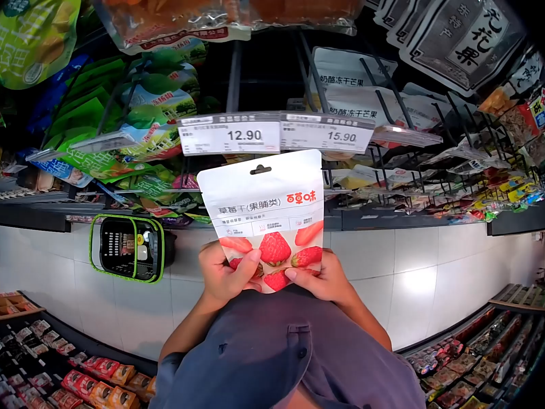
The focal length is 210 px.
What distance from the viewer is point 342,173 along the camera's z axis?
587 mm

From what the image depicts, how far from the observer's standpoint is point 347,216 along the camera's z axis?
4.371 feet

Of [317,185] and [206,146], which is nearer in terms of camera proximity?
[206,146]

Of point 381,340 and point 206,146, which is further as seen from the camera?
point 381,340

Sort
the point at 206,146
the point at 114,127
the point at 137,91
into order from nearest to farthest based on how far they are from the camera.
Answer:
1. the point at 206,146
2. the point at 114,127
3. the point at 137,91

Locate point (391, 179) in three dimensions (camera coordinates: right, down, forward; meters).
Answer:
(0.415, -0.085, 0.639)

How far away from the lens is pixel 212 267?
0.860 feet

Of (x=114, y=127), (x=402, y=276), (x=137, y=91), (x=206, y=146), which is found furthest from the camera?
(x=402, y=276)

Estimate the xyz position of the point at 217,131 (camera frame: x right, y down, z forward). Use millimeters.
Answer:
(-53, -71, 190)

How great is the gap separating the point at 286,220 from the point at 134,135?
0.271 m

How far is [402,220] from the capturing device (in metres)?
1.248

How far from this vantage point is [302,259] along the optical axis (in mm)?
282

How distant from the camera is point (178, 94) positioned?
30.8 centimetres

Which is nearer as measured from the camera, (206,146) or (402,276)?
(206,146)

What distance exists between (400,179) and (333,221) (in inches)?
30.95

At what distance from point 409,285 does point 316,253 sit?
176.6 cm

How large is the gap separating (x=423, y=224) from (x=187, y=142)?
1706mm

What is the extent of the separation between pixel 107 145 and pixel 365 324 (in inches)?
22.40

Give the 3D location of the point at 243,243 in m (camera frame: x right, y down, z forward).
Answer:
(-0.036, 0.048, 0.257)

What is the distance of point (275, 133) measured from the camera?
0.192 metres

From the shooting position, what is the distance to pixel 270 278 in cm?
28.7

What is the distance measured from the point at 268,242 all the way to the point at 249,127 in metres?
0.137

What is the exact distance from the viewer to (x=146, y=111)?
0.251 meters
